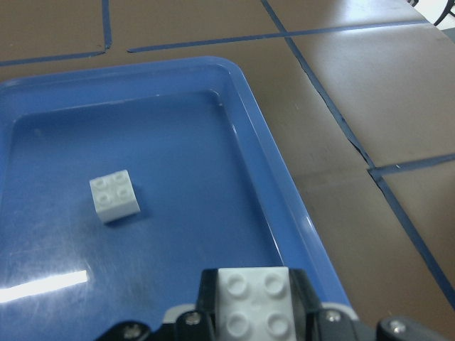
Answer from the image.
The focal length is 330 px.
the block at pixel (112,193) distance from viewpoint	10.6 in
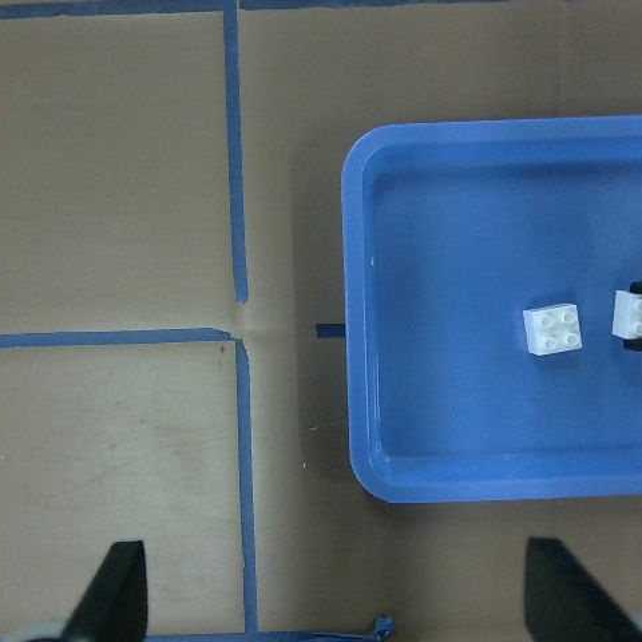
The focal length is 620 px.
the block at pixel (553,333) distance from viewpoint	17.5 in
